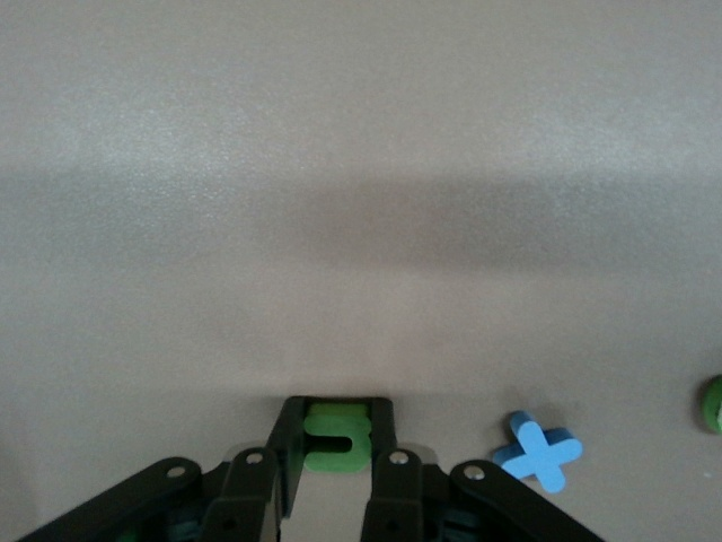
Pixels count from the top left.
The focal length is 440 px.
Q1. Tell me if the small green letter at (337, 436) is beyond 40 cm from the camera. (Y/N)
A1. N.

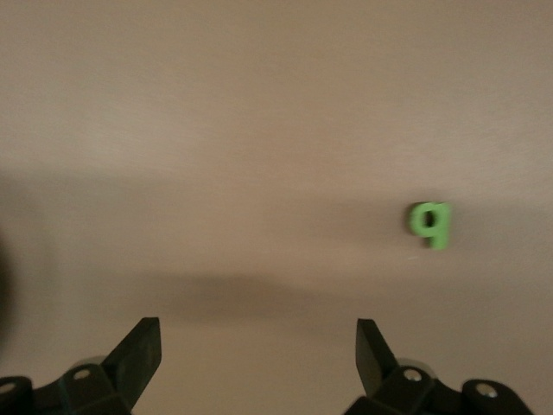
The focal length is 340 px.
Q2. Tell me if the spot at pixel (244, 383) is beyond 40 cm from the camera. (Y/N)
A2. N.

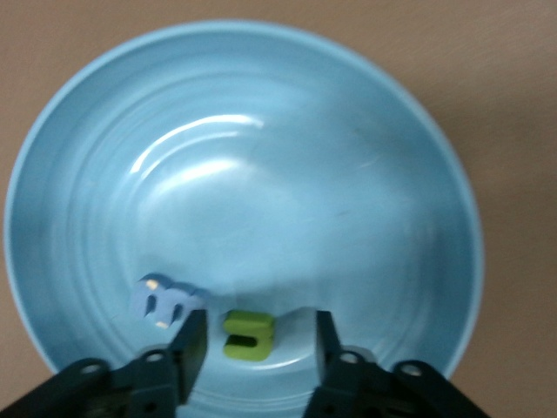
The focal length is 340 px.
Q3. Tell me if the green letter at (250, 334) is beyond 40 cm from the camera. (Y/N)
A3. N.

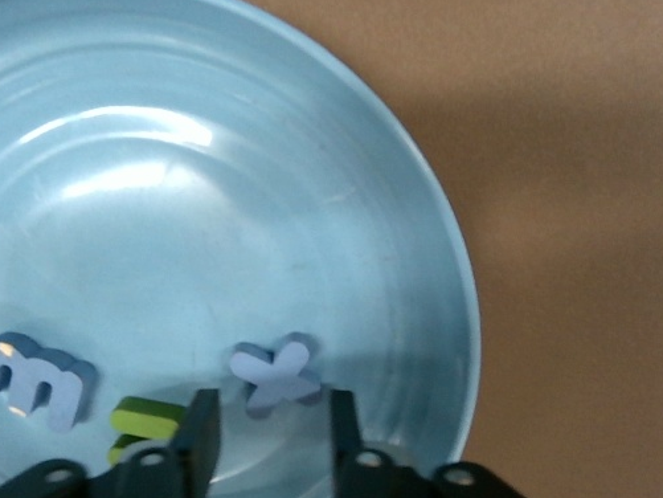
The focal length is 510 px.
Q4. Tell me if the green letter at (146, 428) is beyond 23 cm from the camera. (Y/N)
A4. N.

